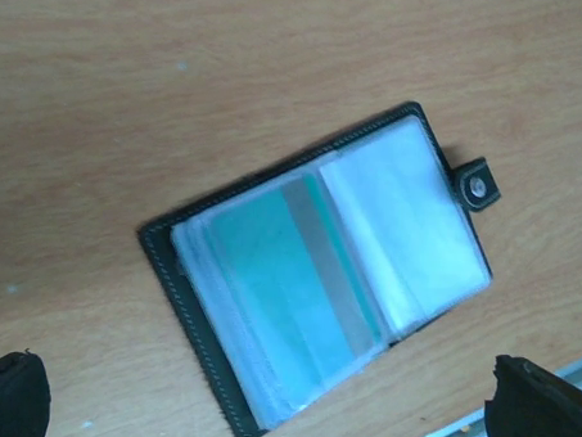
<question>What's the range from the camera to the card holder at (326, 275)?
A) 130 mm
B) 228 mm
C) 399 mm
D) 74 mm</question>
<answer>B</answer>
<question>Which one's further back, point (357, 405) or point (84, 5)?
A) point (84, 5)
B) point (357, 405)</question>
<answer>B</answer>
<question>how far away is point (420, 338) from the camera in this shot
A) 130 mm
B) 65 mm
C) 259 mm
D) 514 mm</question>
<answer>C</answer>
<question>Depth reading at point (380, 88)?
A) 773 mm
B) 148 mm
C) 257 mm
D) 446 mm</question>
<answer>C</answer>
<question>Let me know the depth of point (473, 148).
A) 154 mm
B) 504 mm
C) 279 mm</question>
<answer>C</answer>
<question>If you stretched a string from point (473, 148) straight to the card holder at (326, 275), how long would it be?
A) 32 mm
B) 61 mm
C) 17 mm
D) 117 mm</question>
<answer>D</answer>
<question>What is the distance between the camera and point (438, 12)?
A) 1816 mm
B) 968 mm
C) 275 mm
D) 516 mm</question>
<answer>C</answer>
